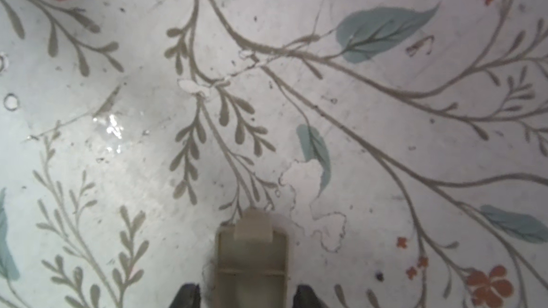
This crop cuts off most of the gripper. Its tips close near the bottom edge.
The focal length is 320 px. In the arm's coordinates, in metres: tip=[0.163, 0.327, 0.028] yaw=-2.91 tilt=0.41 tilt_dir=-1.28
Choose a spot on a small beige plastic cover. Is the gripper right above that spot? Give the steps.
Small beige plastic cover: at (251, 243)
Spot straight below the gripper: (243, 287)
Offset right in the image ≈ 0.002 m
Offset up in the image ≈ 0.014 m
Image right, in the arm's axes = (cos(yaw), sin(yaw)) = (cos(-2.91), sin(-2.91)) = (-0.973, -0.230)
Image up, in the arm's axes = (-sin(yaw), cos(yaw)) = (0.230, -0.973)
Move = offset right × image right + offset up × image up = 0.002 × (-0.973, -0.230) + 0.014 × (0.230, -0.973) = (0.001, -0.014) m
New position = tip + move = (0.163, 0.327) + (0.001, -0.014) = (0.164, 0.313) m
Length of the move = √(0.001² + (-0.014)²) = 0.014 m
Lined up (within 0.02 m)? 0.014 < 0.02, so yes
